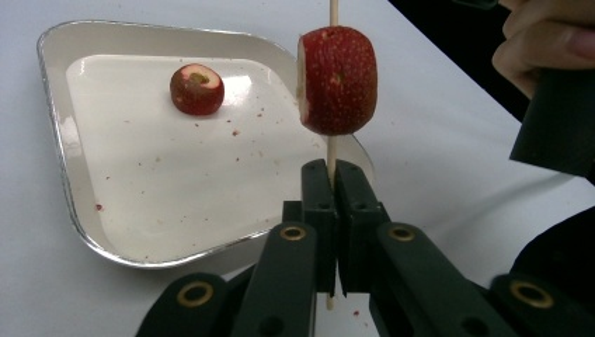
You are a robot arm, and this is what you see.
Is the point at (476, 150) or is the white tray at (75, 204) the farther one from the camera? Reply in plain English. -> The point at (476, 150).
Determine whether the point at (390, 160) is positioned farther from the camera than the point at (14, 294). Yes or no? -> yes
What's the range from the camera to the point at (371, 87)? In centimeters, please. Round it. Reply in plain English. -> Roughly 8 centimetres from the viewpoint.
how far apart the white tray at (75, 204) and the point at (114, 59)
In centimeters, please. Round it. Reply in plain English. -> Estimated: 11 centimetres.
